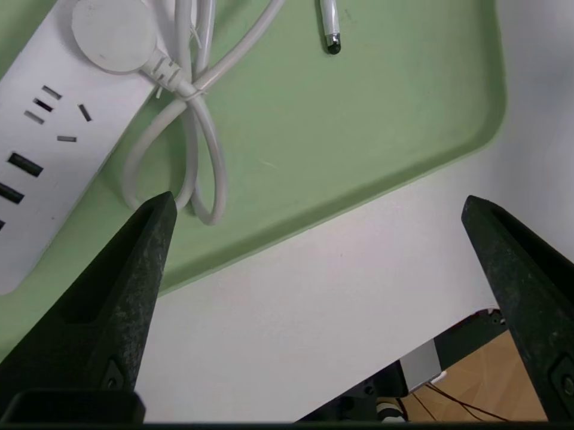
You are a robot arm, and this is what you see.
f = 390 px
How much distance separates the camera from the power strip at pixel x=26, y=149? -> about 0.161 metres
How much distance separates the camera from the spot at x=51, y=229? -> about 0.170 metres
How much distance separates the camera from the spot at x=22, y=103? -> about 0.157 metres
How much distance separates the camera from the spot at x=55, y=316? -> about 0.075 metres
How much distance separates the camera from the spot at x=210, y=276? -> about 0.237 metres
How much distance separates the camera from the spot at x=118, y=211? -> about 0.207 metres
